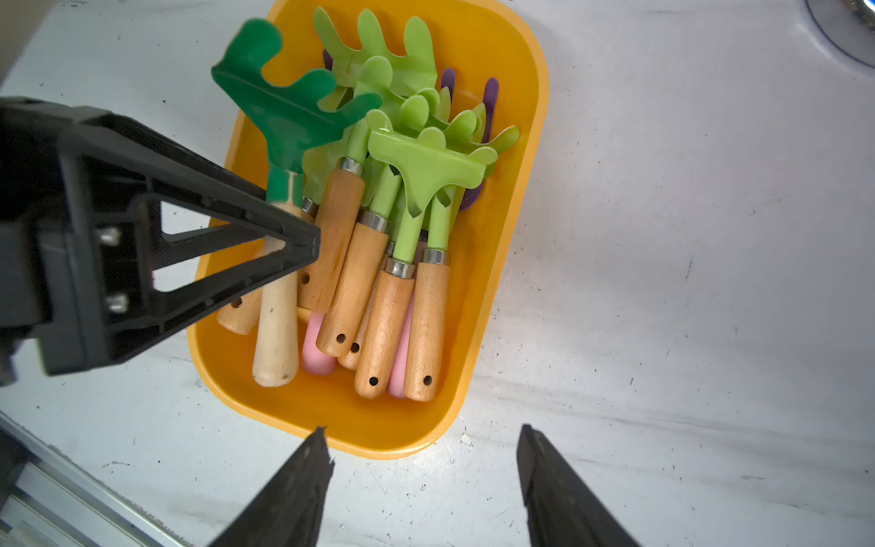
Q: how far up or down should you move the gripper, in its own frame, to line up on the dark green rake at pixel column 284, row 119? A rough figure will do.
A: 3 in up
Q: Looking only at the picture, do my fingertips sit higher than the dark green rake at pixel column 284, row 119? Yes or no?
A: No
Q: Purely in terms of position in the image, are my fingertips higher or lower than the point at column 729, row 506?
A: Higher
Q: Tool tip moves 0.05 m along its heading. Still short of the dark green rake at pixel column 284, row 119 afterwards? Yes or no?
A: Yes
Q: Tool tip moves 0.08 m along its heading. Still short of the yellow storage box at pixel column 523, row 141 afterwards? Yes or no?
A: Yes
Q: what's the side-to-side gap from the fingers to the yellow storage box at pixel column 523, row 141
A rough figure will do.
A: 2 in right
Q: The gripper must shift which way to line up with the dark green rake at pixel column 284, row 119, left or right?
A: Left
